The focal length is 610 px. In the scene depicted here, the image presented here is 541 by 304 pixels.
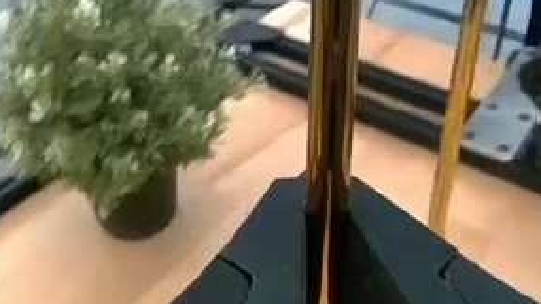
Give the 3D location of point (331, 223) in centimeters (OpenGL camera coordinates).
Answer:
(0.9, -1.1, -9.5)

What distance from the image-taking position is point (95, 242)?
1.653 feet

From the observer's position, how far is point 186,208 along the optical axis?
532 millimetres

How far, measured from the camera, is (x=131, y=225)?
1.607 ft

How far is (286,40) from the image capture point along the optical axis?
706 millimetres

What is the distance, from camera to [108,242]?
1.652 ft

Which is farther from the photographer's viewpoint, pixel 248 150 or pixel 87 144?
pixel 248 150

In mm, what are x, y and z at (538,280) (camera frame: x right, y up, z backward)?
(197, -94, -466)

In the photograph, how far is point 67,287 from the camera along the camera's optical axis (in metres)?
0.472

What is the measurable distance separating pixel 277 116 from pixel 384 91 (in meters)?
0.115

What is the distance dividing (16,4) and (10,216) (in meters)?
0.203

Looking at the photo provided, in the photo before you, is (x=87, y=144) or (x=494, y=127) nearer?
(x=87, y=144)

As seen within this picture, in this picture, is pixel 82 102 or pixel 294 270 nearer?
pixel 294 270

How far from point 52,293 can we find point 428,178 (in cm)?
32.5

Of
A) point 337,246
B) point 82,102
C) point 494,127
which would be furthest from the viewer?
point 494,127

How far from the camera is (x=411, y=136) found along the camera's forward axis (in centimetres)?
58.1

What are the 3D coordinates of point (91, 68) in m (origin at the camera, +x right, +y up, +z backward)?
(-0.108, 0.050, -0.363)

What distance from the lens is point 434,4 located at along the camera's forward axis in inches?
96.80

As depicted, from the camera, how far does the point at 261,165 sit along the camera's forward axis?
573mm

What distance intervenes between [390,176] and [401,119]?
6.8 centimetres

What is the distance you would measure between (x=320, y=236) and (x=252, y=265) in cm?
2.5

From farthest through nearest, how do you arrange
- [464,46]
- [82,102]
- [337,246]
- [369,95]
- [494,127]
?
[369,95] > [494,127] > [82,102] > [464,46] > [337,246]

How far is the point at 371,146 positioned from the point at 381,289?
0.515 m
